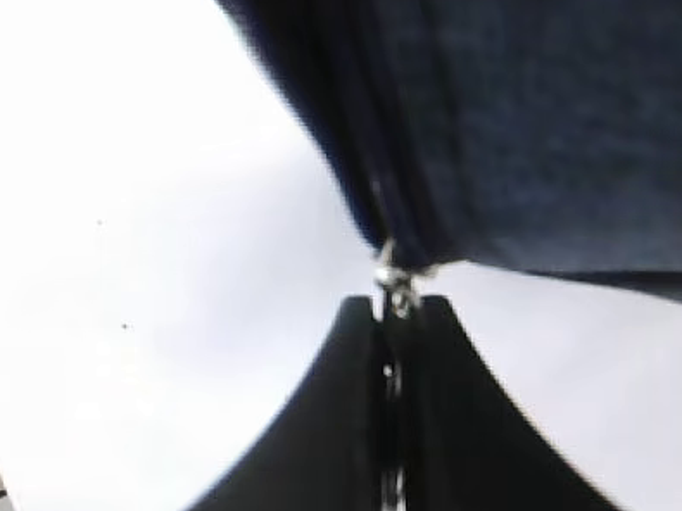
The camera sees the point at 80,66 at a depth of 294 millimetres.
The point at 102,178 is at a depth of 277 millimetres.
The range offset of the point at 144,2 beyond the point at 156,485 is 42 millimetres.
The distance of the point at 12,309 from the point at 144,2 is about 109 millimetres.
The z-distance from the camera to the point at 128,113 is 278 millimetres.
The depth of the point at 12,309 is 284 millimetres.
